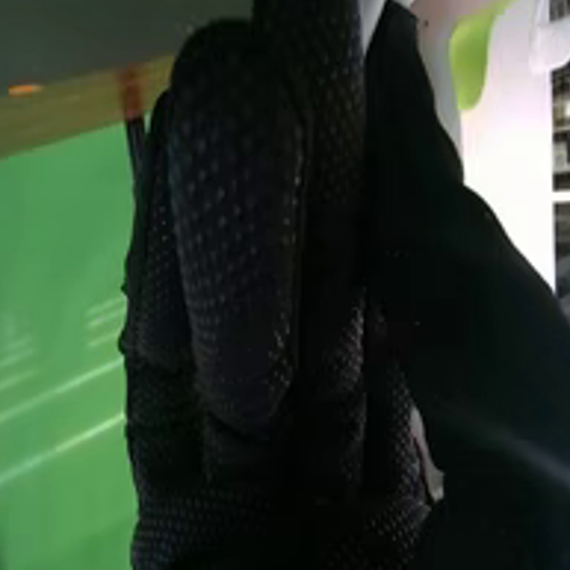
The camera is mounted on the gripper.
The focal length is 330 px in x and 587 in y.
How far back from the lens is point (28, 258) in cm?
103.1 cm.

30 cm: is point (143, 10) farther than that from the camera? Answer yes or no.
No.

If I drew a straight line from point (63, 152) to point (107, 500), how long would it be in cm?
71.4 cm.

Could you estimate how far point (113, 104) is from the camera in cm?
30.9 cm.

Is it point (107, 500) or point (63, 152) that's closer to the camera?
Point (63, 152).

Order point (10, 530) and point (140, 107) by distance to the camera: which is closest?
Point (140, 107).

